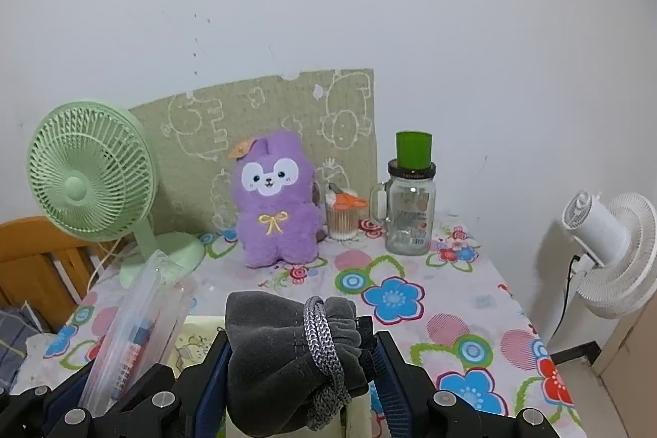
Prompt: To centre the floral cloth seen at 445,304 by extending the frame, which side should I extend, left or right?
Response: right

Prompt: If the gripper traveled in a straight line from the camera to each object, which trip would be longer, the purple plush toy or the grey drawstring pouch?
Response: the purple plush toy

